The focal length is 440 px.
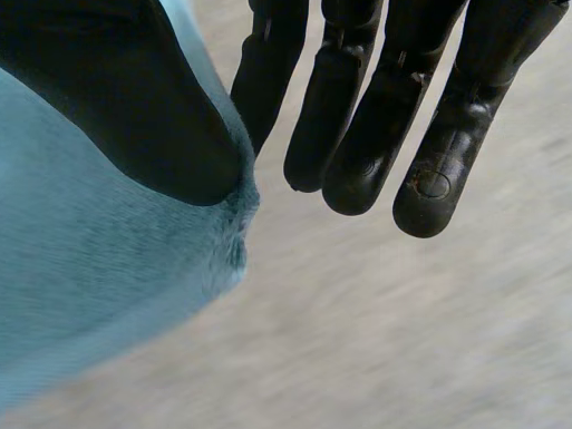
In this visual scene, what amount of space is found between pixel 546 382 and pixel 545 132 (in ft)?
1.077

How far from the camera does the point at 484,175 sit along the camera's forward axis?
0.565 meters

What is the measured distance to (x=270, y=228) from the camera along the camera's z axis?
53.6 cm

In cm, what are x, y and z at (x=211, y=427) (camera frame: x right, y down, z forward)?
(-8.8, 25.1, 51.0)

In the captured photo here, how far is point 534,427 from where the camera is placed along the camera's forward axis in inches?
21.87

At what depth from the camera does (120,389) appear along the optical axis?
0.502m

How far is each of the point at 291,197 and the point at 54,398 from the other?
0.359m

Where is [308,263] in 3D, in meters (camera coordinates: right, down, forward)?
(0.027, 0.060, 0.538)

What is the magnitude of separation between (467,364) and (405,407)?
9.7 cm

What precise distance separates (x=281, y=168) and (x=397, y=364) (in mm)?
283

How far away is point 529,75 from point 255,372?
519 mm

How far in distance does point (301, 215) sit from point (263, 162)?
8.1cm

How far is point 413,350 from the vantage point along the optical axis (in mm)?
545

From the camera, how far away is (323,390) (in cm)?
52.9

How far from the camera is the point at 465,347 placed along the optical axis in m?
0.551

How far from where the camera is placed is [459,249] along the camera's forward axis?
0.558 meters

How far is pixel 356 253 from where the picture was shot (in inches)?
21.49

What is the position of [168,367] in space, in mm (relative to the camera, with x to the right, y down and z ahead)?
(-137, 179, 510)
